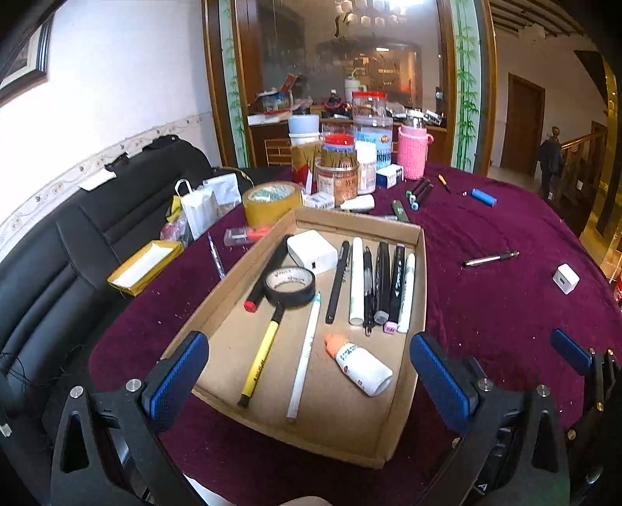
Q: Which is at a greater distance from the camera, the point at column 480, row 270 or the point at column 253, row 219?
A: The point at column 253, row 219.
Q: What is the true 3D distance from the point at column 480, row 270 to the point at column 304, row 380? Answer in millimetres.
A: 289 mm.
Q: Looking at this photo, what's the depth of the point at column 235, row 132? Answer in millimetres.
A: 1507 mm.
